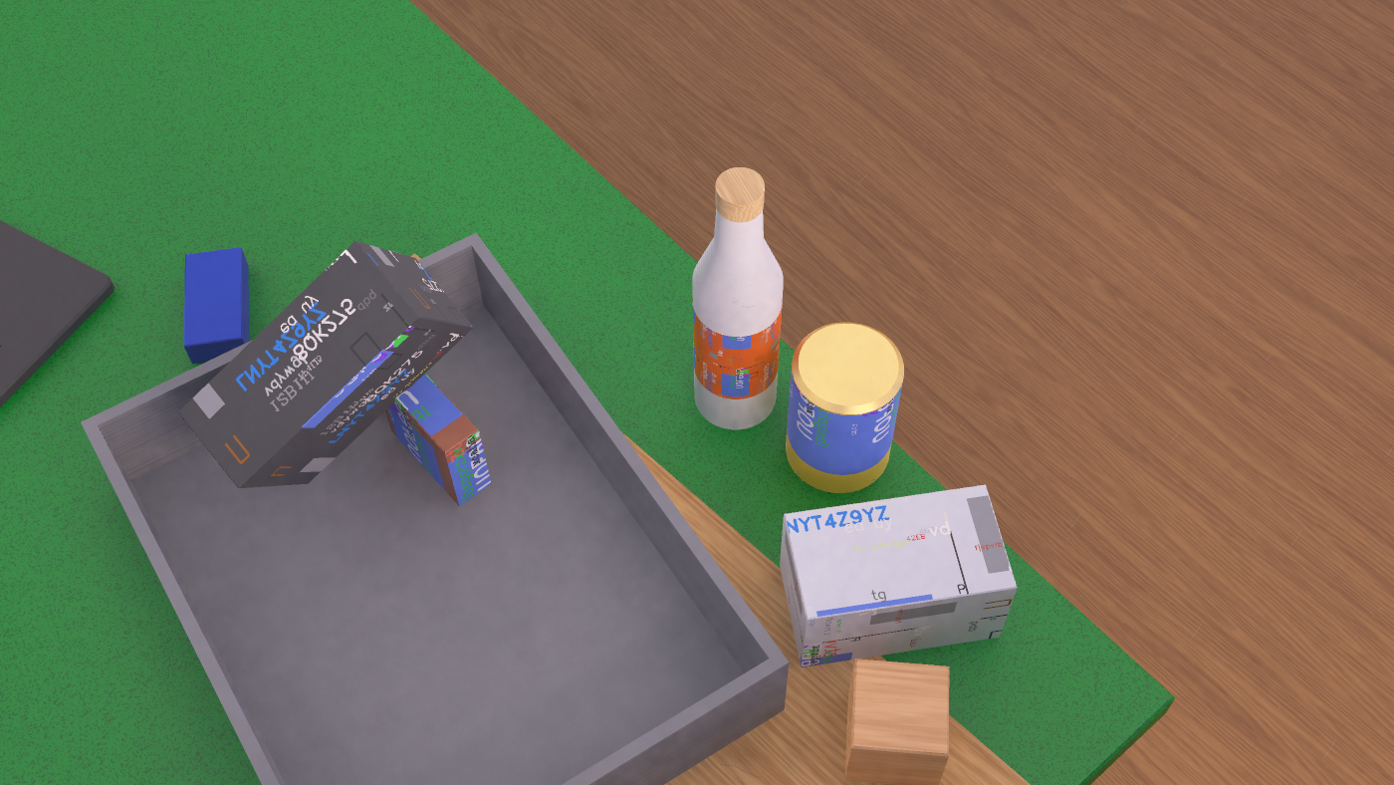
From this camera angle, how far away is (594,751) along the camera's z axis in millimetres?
989

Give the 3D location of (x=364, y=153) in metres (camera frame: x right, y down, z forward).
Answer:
(-0.272, -0.195, 1.277)

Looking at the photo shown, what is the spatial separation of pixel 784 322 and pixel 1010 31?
0.697 metres

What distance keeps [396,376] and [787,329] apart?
123.1cm

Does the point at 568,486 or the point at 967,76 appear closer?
the point at 568,486

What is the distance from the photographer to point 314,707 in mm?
1007

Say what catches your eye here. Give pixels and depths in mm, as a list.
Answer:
- bottle [737, 309]: 1009 mm

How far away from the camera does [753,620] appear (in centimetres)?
96.0

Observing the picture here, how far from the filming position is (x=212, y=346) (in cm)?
114.8

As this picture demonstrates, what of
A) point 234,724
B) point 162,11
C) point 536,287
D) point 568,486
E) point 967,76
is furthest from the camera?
point 967,76

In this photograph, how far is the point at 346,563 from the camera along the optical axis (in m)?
1.065

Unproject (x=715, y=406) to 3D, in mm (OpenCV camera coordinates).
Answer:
(13, 10, 1109)

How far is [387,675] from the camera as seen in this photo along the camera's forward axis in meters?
1.019

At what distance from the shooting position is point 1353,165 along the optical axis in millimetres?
2365

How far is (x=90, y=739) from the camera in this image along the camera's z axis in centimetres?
100.0

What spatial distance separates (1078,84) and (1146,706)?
1642 mm

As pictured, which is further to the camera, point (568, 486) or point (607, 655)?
point (568, 486)

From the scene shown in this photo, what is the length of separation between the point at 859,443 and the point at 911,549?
87 mm
